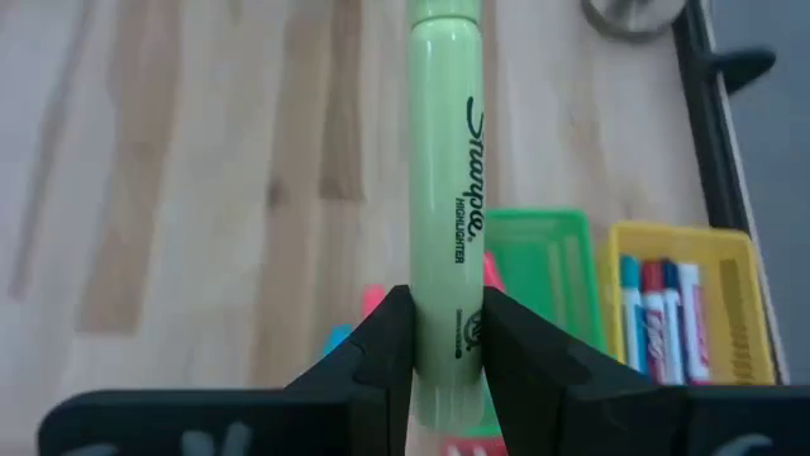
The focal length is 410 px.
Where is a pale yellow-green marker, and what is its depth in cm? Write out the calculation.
Location: (446, 96)
Opposite edges: (410, 215), (484, 215)
Span in the image = 484 - 410 = 74 px
True span ≈ 1.6 cm
Distance from the camera = focal length * true span / span in the image = 410 * 1.6 / 74 = 8.9 cm
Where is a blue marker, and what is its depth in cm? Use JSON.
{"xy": [630, 267], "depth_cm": 32.3}
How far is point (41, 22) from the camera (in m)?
0.374
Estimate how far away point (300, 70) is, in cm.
38.4
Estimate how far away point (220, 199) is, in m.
0.346
